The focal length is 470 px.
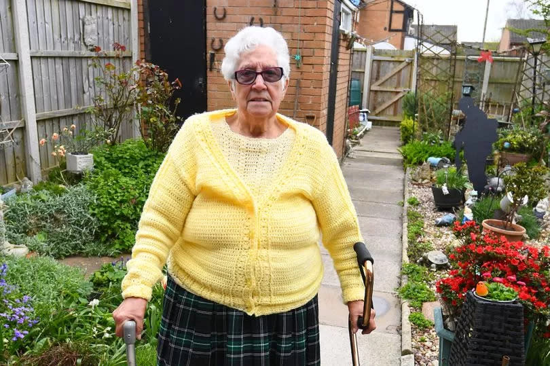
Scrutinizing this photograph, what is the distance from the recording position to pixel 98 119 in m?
5.61

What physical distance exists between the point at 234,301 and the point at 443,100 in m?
10.0

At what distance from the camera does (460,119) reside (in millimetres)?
11039

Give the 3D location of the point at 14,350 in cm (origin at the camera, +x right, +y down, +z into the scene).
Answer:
(-136, 87, 246)

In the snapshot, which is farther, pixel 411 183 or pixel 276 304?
pixel 411 183

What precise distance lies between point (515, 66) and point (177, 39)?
10203 mm

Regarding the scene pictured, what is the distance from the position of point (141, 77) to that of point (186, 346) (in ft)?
15.9

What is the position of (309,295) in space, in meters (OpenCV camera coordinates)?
(0.13, 0.42, 1.77)

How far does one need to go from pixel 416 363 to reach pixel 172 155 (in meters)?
2.16

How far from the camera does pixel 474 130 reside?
5629 mm

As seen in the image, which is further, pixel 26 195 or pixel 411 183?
pixel 411 183

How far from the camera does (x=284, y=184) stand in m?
1.68

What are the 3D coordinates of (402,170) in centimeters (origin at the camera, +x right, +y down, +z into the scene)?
(231, -23, 852)

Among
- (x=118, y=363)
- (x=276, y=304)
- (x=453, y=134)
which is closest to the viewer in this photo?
(x=276, y=304)

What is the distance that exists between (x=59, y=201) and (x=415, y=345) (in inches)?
127

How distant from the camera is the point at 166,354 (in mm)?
1768

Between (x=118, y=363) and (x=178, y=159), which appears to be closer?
(x=178, y=159)

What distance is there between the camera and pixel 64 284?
309cm

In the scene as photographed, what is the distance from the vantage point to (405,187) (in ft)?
23.4

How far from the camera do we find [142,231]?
5.48 ft

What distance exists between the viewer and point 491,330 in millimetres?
2162

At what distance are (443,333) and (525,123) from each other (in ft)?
27.1

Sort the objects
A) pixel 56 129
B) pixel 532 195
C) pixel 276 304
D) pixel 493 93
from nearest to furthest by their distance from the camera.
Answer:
pixel 276 304 < pixel 532 195 < pixel 56 129 < pixel 493 93
